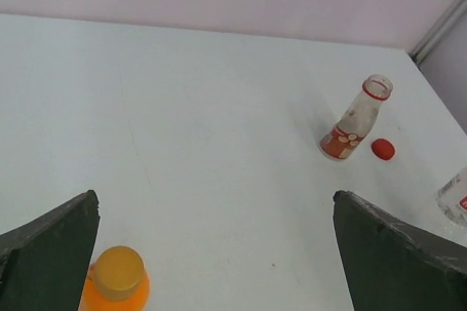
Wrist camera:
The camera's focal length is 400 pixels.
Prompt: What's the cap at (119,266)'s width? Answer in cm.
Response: 4 centimetres

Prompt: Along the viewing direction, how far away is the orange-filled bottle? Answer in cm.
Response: 31 centimetres

